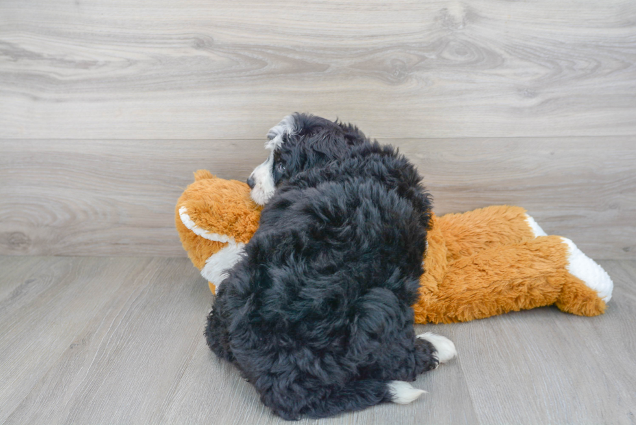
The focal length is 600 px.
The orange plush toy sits 69.0 cm from the camera.
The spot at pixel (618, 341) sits 62.7 cm from the camera.
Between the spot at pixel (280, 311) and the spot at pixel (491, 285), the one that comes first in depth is the spot at pixel (280, 311).
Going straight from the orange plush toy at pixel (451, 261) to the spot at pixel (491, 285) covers 5.6 cm.
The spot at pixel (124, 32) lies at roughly 74.2 cm from the camera.
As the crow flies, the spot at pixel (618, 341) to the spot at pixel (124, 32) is 66.5 cm.
